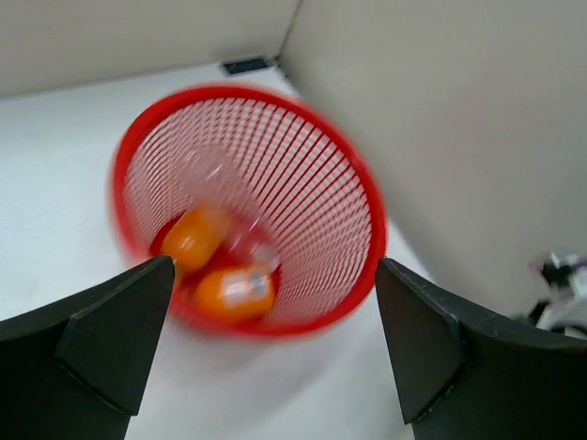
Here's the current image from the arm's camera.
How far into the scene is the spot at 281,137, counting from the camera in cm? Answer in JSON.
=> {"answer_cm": 43.9}
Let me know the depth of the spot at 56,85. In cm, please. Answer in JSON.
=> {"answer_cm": 52.6}
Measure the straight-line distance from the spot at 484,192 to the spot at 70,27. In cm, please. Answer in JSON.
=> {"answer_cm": 64.2}
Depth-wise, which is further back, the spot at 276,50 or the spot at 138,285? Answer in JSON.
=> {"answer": "spot at 276,50"}
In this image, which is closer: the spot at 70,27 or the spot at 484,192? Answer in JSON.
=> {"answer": "spot at 70,27"}
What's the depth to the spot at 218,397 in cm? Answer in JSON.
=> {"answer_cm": 43.2}
